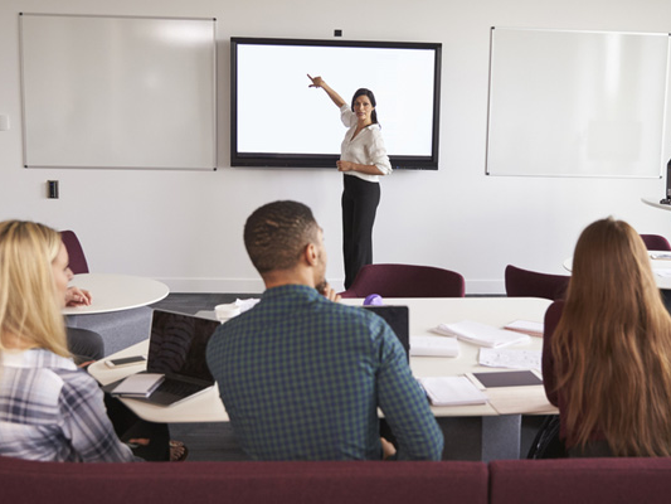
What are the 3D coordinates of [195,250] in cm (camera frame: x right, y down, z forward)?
(-118, -2, 689)

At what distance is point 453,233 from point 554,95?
1458 mm

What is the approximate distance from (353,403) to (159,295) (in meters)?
1.99

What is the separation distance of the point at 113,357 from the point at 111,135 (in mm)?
4447

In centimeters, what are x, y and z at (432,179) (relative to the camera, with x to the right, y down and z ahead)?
(83, -62, 678)

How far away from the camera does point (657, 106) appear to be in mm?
6712

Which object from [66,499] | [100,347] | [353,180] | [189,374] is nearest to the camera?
[66,499]

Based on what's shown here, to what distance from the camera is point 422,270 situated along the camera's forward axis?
12.6 feet

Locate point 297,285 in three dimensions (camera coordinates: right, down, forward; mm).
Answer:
(-79, 70, 1694)

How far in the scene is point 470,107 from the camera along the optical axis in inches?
264

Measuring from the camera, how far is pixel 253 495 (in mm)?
1512

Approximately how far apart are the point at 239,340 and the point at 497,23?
5.53m

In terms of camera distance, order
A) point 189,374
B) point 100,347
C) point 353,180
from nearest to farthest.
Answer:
point 189,374, point 100,347, point 353,180

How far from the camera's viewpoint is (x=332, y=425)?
169 cm

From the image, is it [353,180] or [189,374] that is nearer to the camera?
[189,374]

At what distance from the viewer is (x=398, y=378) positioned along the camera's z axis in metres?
1.67

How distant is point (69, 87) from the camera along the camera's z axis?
667 cm

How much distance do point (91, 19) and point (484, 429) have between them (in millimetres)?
5396

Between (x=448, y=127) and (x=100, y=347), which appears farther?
(x=448, y=127)

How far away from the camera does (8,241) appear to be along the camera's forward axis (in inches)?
70.3

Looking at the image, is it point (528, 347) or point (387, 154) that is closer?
point (528, 347)

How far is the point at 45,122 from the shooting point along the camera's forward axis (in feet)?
22.1

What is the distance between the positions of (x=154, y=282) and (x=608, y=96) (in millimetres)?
4549
